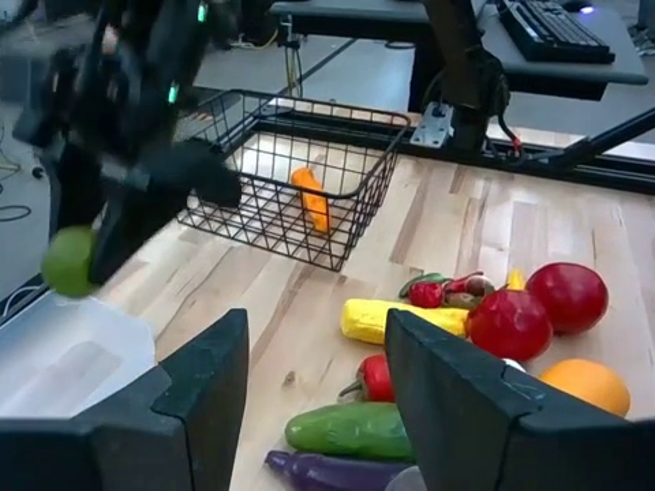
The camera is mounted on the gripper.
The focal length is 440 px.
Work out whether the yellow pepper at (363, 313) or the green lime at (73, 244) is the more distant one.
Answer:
The yellow pepper
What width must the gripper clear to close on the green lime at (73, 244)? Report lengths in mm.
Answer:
32 mm
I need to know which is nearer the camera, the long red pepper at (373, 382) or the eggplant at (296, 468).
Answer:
The eggplant
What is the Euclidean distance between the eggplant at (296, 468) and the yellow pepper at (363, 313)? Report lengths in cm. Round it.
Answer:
16 cm
